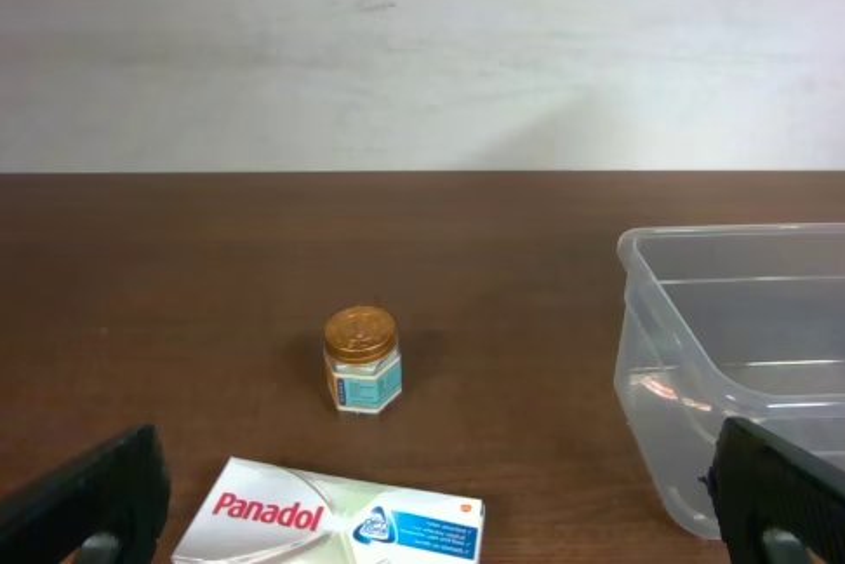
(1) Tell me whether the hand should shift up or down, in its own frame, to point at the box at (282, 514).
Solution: In the gripper's frame, the vertical direction toward the box at (282, 514) is down.
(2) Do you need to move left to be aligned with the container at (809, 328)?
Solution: No
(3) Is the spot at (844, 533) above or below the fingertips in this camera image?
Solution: The spot at (844, 533) appears below the fingertips in the camera image.
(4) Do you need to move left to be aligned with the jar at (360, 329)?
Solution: Yes
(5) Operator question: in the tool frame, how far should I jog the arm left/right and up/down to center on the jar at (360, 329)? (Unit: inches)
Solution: The in-plane displacement from the gripper axis to the jar at (360, 329) amounts to 1.8 inches left and 4.0 inches down.
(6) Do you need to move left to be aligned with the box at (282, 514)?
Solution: Yes
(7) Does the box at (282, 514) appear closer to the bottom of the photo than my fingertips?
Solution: Yes.
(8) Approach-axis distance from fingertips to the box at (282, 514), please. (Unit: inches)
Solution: 3.7 inches more.
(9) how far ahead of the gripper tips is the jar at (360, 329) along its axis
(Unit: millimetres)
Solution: About 189 millimetres along the axis.
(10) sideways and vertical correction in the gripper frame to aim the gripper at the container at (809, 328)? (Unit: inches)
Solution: Move the gripper 9.0 inches right and 4.9 inches down.
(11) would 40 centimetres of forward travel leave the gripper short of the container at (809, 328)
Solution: No
